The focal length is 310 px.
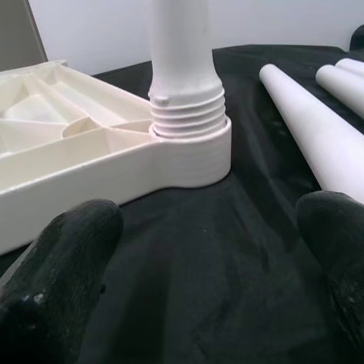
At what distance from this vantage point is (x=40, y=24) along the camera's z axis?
60.9 cm

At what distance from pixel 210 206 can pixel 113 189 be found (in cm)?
5.4

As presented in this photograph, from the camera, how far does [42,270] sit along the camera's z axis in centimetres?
6.2

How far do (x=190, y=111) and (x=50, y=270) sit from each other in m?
0.12

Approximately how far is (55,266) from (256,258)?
9.2 centimetres

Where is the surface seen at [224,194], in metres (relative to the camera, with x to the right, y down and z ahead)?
(0.024, 0.007, 0.178)

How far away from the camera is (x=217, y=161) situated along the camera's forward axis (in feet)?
0.60

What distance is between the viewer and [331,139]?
0.526ft

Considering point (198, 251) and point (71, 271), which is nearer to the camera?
point (71, 271)

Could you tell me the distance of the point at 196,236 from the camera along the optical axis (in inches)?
5.88

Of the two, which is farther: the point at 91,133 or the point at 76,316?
the point at 91,133

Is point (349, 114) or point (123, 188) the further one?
point (349, 114)

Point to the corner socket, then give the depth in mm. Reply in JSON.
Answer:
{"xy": [192, 143], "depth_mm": 170}

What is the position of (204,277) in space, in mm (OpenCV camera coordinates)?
(9, 39, 127)

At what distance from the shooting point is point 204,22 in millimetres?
156

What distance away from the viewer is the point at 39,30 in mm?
617

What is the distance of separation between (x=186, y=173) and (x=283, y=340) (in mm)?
102

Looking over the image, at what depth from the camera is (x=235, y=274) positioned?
0.13 metres
